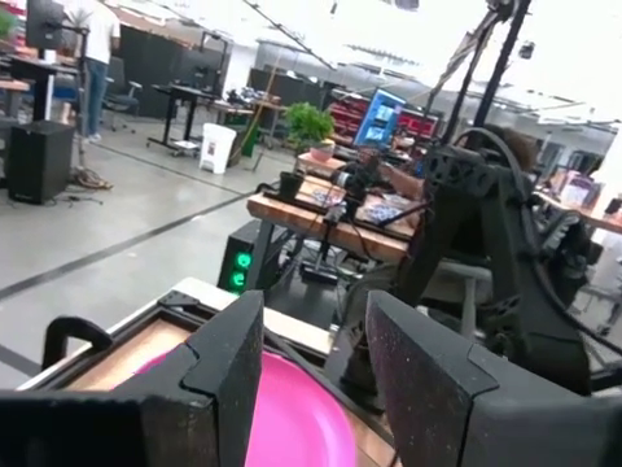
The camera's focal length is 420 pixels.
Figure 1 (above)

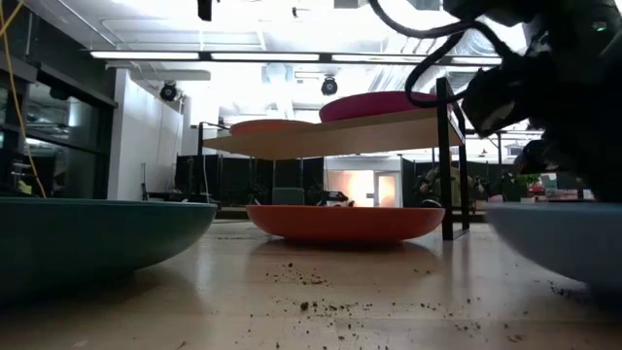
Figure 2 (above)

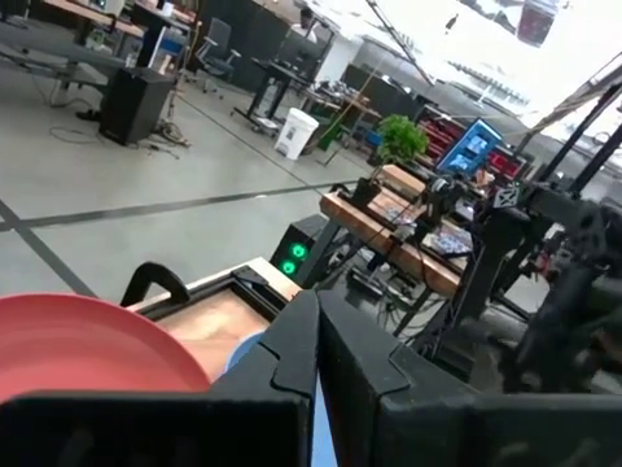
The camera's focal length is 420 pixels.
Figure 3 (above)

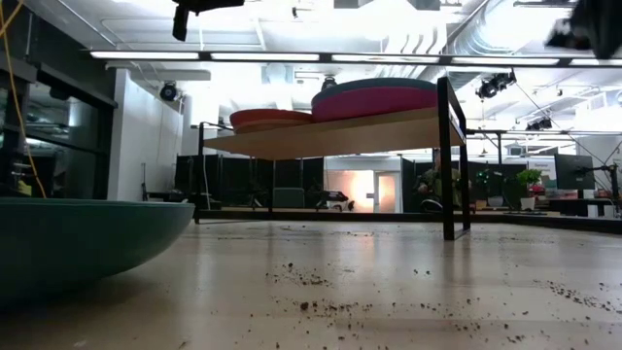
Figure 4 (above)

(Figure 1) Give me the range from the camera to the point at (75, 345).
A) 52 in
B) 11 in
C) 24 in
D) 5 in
C) 24 in

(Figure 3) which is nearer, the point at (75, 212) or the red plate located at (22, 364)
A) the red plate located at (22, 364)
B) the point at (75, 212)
A) the red plate located at (22, 364)

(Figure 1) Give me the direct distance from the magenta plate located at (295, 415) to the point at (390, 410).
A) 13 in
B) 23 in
A) 13 in

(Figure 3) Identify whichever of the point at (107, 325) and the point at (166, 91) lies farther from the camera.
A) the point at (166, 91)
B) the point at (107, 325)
A) the point at (166, 91)

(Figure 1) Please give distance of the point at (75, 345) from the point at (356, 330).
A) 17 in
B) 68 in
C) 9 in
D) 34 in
A) 17 in

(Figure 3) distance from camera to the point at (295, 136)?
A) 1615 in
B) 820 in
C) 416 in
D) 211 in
D) 211 in

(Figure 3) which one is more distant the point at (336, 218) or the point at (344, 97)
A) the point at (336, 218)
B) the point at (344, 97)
B) the point at (344, 97)

